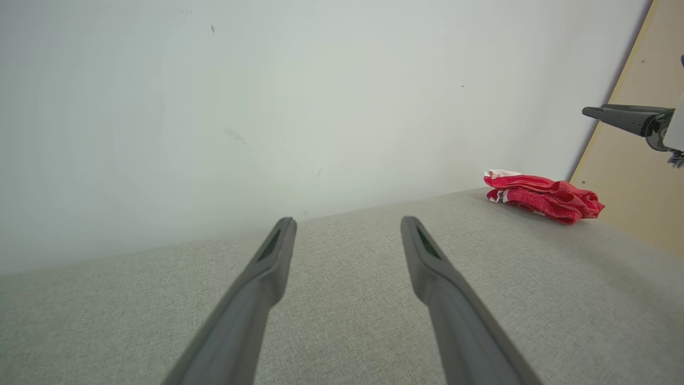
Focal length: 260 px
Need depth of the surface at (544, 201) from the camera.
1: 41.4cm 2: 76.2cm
1
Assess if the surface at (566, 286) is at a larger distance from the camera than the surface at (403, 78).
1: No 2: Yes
1
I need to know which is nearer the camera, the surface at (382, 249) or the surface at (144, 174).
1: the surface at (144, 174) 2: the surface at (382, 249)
2
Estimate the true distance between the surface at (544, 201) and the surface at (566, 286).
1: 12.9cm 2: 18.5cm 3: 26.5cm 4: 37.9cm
2
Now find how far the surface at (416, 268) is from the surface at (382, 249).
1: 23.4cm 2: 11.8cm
1
